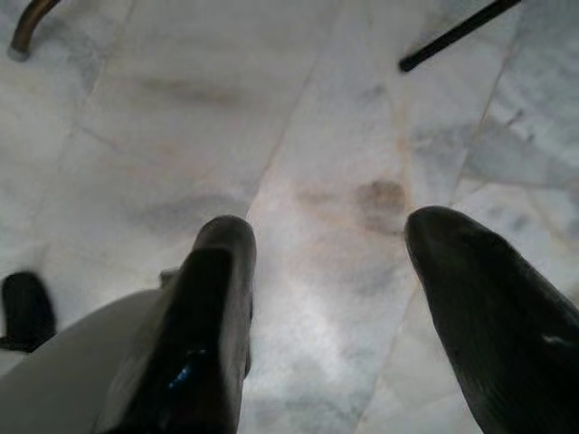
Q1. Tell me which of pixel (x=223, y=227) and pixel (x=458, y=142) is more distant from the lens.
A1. Pixel (x=458, y=142)

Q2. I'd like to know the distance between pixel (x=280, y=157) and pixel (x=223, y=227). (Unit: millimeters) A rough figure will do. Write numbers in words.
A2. Five hundred fifty-three millimetres

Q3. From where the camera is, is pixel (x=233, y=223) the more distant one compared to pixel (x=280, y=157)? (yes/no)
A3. No

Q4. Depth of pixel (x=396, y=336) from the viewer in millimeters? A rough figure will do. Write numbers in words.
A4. Six hundred forty-two millimetres

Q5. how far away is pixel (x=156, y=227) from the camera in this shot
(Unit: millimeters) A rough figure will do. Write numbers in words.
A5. Six hundred fifteen millimetres

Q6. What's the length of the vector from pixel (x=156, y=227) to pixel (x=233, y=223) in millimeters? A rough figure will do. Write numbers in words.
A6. Five hundred sixty-three millimetres

